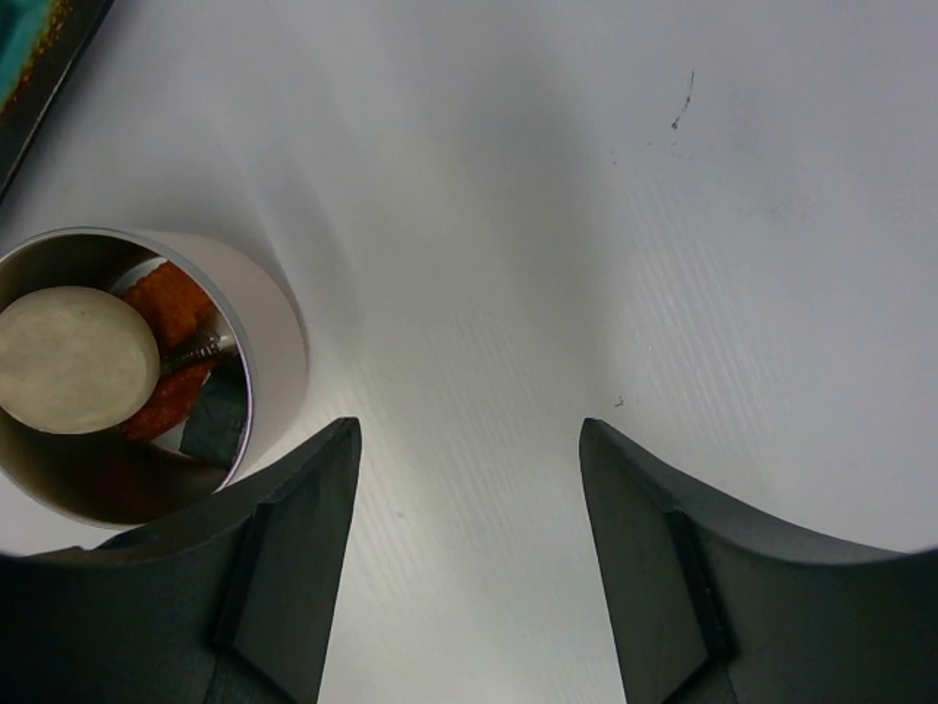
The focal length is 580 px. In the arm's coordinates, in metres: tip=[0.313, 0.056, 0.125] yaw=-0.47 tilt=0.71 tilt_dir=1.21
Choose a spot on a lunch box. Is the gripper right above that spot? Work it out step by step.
Lunch box: pixel (273, 345)
Spot straight below the gripper: (495, 360)
Error right in the image ≈ -0.086 m
Error up in the image ≈ 0.012 m
Image right, in the arm's axes = (cos(yaw), sin(yaw)) = (cos(-0.47), sin(-0.47)) = (0.892, -0.453)
Image up, in the arm's axes = (-sin(yaw), cos(yaw)) = (0.453, 0.892)
Move = error right × image right + error up × image up = -0.086 × (0.892, -0.453) + 0.012 × (0.453, 0.892) = (-0.071, 0.050) m
Goal = tip + move = (0.313, 0.056) + (-0.071, 0.050) = (0.242, 0.106) m
Distance to move = √((-0.071)² + 0.050²) = 0.087 m
Lined up (within 0.02 m)? 0.087 ≥ 0.02, so no
